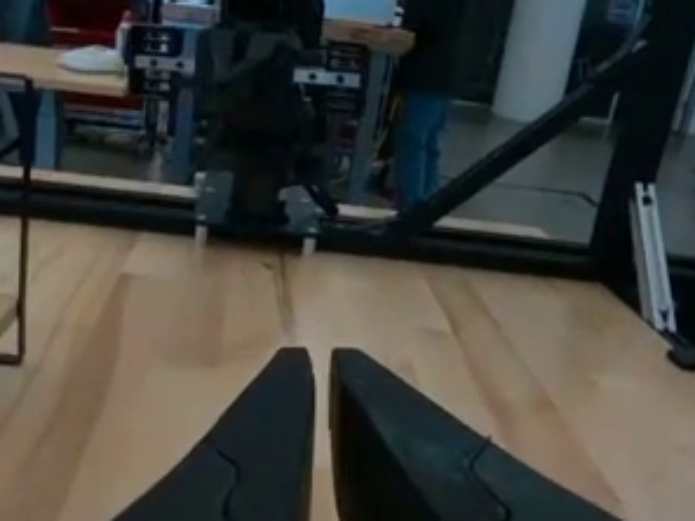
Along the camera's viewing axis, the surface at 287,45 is 54.2 centimetres out.
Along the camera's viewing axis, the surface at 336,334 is 59.1 centimetres out.
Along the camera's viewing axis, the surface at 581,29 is 480.6 centimetres out.
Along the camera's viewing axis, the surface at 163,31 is 58.2 centimetres out.
